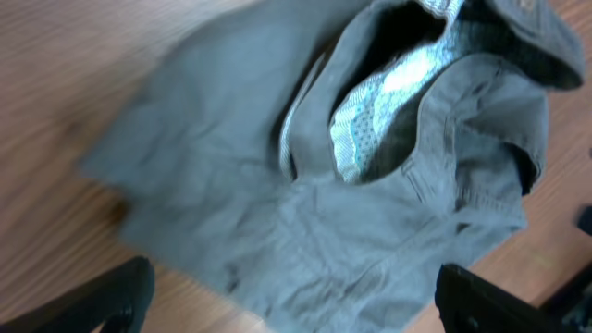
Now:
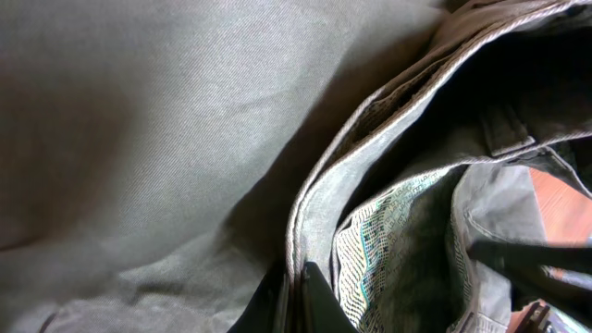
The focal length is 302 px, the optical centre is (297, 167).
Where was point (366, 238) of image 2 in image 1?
[356, 134]
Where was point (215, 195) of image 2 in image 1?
[266, 117]
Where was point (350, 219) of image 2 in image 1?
[337, 122]
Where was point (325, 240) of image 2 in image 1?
[322, 133]
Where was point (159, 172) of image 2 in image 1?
[240, 108]
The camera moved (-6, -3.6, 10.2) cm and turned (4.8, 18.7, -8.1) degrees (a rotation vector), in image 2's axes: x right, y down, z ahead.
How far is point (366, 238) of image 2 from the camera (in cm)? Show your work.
In image 1: (356, 134)
Lens distortion: small
Without the rotation = (356, 134) rotated by (-4.8, -18.7, 8.1) degrees = (259, 161)
Disparity in x = 259 - 366 = -107 px
Pixels from centre = 259 - 297 = -38 px
Depth = (focal length × move right - pixels from centre × move ahead) / disparity = (302 × (-6) - (-38) × 10.2) / (-107) = (-1812 - (-387.6)) / (-107) = -1424.4 / (-107) = 13.3 cm
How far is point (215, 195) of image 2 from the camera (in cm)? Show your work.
In image 1: (266, 117)
Lens distortion: small
Without the rotation = (266, 117) rotated by (-4.8, -18.7, 8.1) degrees = (167, 128)
Disparity in y = 128 - 195 = -67 px
Pixels from centre = 128 - 167 = -39 px
Depth = (focal length × move down - pixels from centre × move ahead) / disparity = (302 × (-3.6) - (-39) × 10.2) / (-67) = (-1087.2 - (-397.8)) / (-67) = -689.4 / (-67) = 10.3 cm
